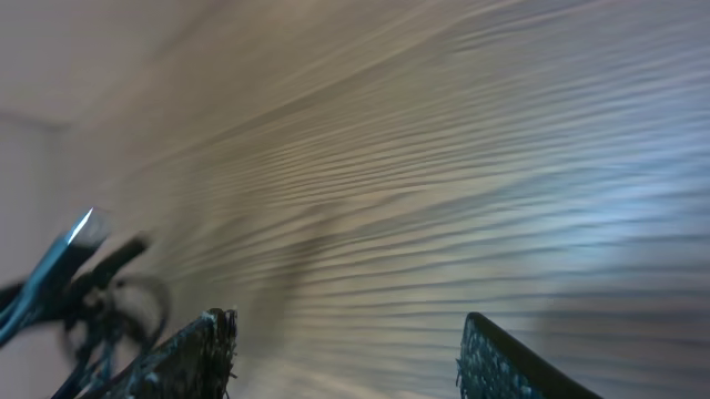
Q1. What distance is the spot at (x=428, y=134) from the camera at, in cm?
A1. 22.3 centimeters

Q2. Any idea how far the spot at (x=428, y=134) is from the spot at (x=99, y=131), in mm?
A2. 672 millimeters

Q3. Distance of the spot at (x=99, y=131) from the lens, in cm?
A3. 65.3 centimeters

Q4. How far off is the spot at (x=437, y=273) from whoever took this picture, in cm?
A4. 20.8 centimeters

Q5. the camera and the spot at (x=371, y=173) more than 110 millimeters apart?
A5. Yes

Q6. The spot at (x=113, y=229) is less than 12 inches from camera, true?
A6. No

